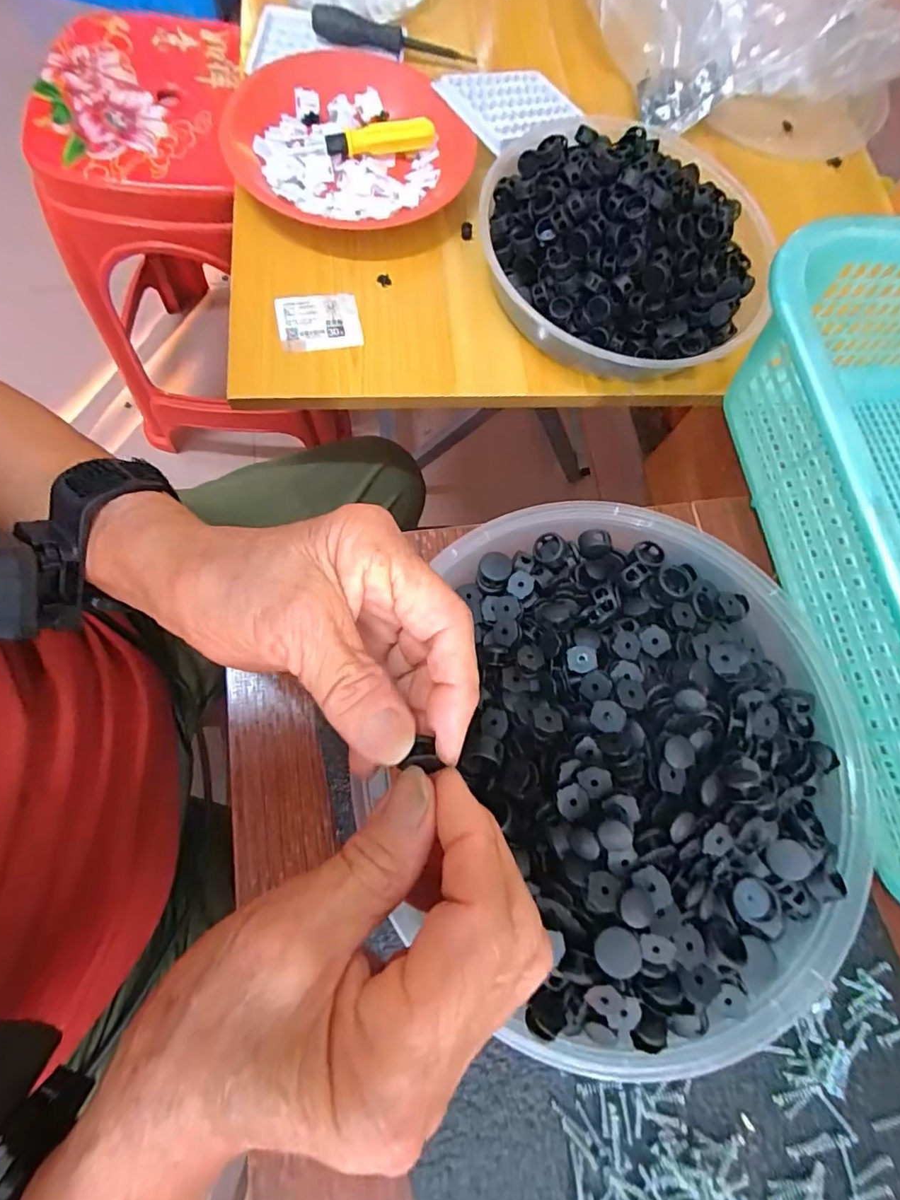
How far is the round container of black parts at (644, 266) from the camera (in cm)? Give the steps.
Edge pixels: (483, 249), (773, 249)
True span ≈ 22.0 cm
Span in the image = 773 - 483 = 290 px
Focal length ≈ 520 px
Depth = focal length * true span / span in the image = 520 * 22.0 / 290 = 39.4 cm
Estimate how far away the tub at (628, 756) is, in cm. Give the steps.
Edge pixels: (653, 509), (653, 1083)
True span ≈ 27.1 cm
Span in the image = 1083 - 509 = 574 px
Depth = focal length * true span / span in the image = 520 * 27.1 / 574 = 24.6 cm
